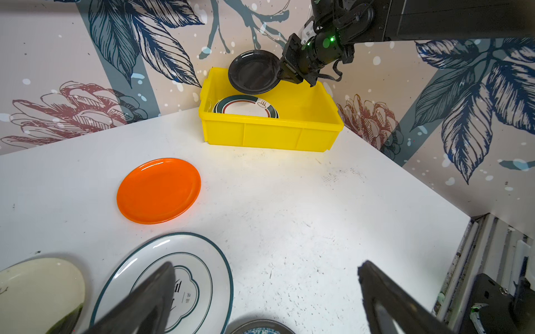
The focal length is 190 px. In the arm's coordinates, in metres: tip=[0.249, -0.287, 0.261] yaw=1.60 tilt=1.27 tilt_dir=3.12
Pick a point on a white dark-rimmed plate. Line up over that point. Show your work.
White dark-rimmed plate: at (201, 307)
Spot straight below the gripper: (237, 333)
Error right in the image ≈ -0.056 m
Error up in the image ≈ 0.027 m
Image right, in the arm's axes = (cos(yaw), sin(yaw)) = (cos(1.60), sin(1.60)) = (-0.029, 1.000)
Image up, in the arm's axes = (-sin(yaw), cos(yaw)) = (-1.000, -0.029)
Move = error right * image right + error up * image up = -0.056 * (-0.029, 1.000) + 0.027 * (-1.000, -0.029) = (-0.025, -0.057) m
Goal = tip + move = (0.249, -0.287) + (-0.025, -0.057) = (0.224, -0.344) m
Distance to move = sqrt((-0.025)^2 + (-0.057)^2) = 0.062 m
Lined up before moving (within 0.02 m)? 0.062 >= 0.02, so no
